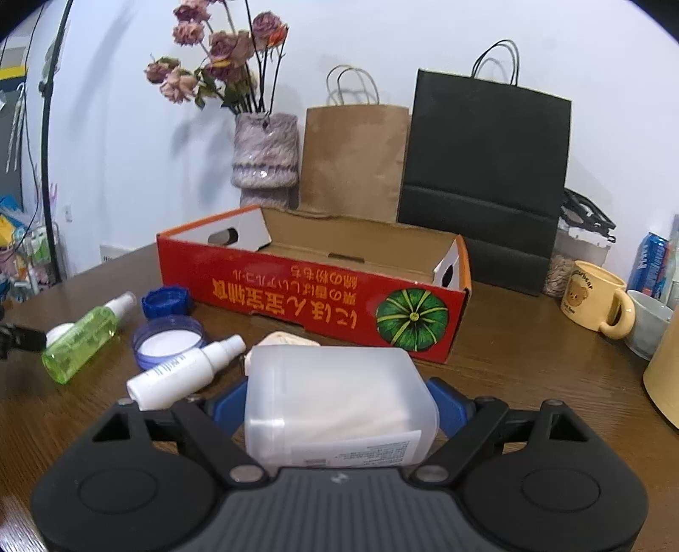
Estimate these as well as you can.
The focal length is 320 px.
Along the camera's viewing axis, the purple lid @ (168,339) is 25 cm out.
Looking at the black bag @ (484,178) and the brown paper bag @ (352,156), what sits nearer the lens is the black bag.
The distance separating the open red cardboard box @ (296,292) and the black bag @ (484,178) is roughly 34 cm.
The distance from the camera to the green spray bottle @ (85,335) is 20 cm.
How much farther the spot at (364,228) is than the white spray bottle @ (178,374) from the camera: 28 cm.
